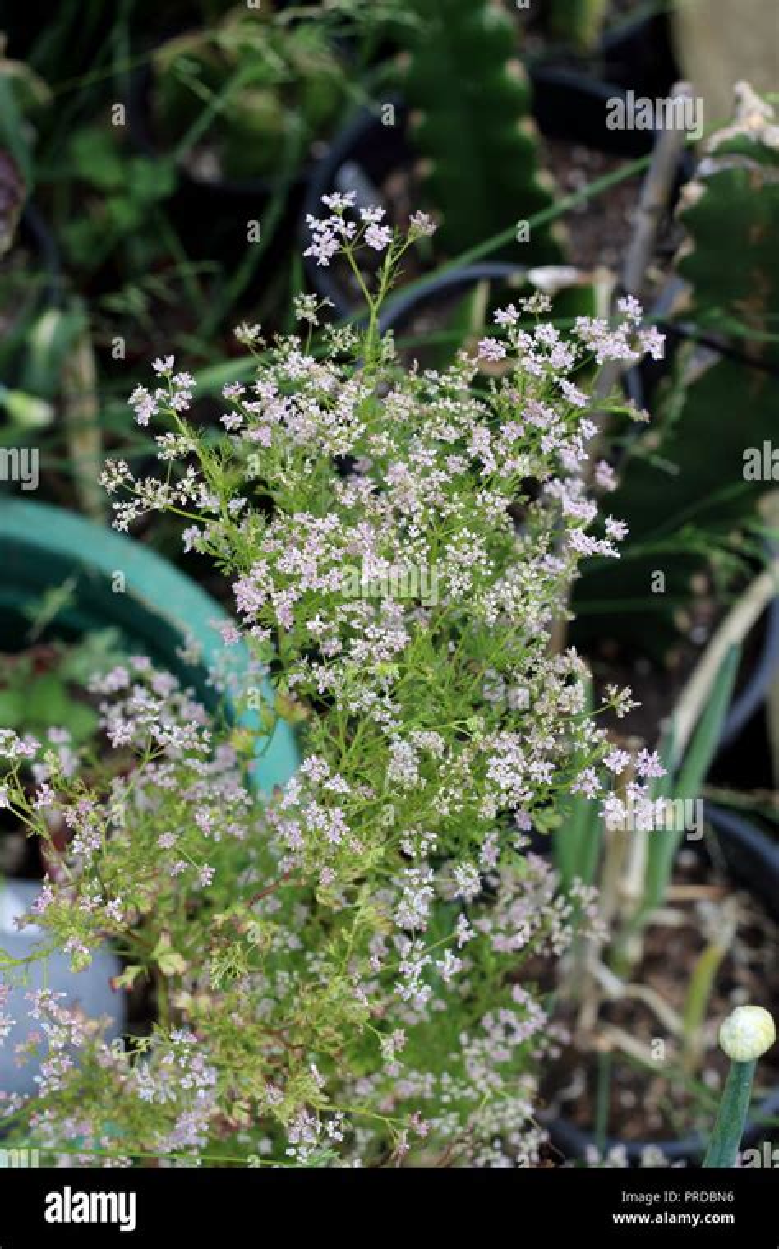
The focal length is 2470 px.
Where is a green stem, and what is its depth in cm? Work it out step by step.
Pixel: (730, 1116)
Opposite edges: (717, 1166), (753, 1059)
Size in pixels = √((753 − 717)² + (1166 − 1059)²) = 113 px
Actual size ≈ 6.0 cm
Depth = focal length × actual size / size in pixels = 2470 × 6.0 / 113 = 131.2 cm
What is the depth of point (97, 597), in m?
1.810
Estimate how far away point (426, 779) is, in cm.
132.7
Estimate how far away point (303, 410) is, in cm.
132.2
